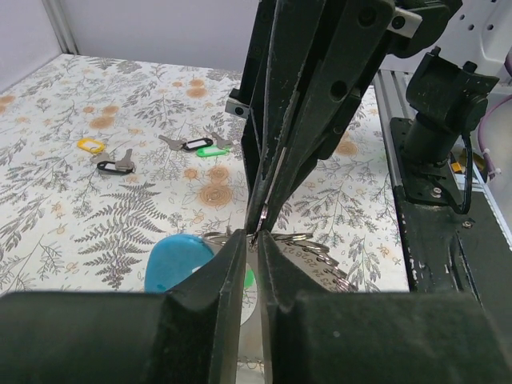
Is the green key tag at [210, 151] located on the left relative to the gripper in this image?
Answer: Yes
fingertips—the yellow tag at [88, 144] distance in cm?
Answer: 42.3 centimetres
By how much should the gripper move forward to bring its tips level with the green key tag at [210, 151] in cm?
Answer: 27.1 centimetres
